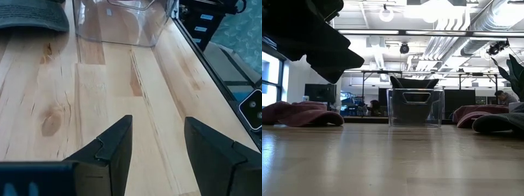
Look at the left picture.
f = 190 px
To line the gripper up with the dark grey hat @ 8,10, it should move 19 cm left and 7 cm up.
For the fingertips to be even with the dark grey hat @ 8,10, the arm must advance 17 cm.
